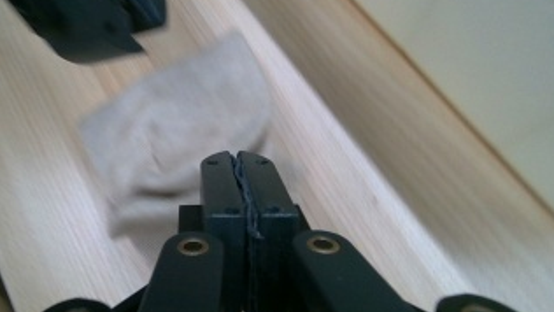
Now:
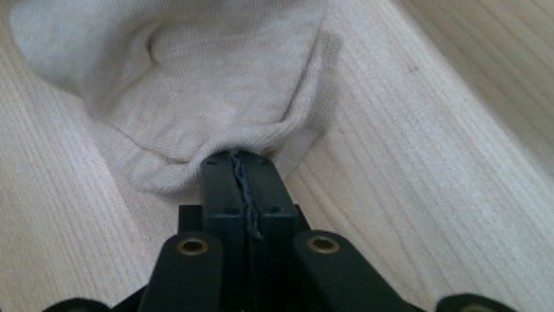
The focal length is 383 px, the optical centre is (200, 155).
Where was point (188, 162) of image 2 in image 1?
hidden
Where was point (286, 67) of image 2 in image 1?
hidden
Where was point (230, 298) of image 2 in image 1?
on the gripper
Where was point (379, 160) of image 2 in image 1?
hidden
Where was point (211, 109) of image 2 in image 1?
hidden
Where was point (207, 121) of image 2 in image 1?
hidden
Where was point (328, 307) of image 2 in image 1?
on the gripper
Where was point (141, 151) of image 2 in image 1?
hidden
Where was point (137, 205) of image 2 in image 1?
hidden
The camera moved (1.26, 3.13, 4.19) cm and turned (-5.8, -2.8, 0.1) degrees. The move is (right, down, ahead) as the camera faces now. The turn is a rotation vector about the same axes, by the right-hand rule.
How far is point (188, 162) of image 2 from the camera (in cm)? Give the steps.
In image 1: hidden, so can't triangulate
Depth by eye ≈ 10.4 cm
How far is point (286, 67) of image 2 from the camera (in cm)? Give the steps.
In image 1: hidden, so can't triangulate
Depth by eye ≈ 9.9 cm
